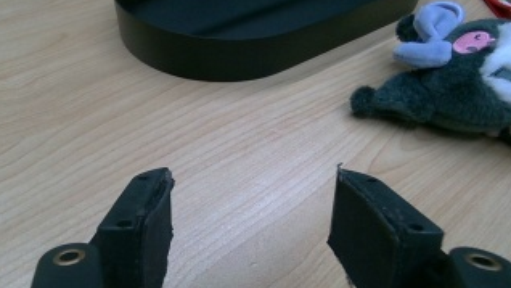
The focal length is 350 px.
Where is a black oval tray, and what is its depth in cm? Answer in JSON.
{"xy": [264, 50], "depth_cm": 22.0}
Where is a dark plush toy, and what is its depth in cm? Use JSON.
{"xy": [473, 79], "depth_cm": 17.9}
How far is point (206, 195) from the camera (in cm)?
17.1
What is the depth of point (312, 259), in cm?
15.2
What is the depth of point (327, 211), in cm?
16.8
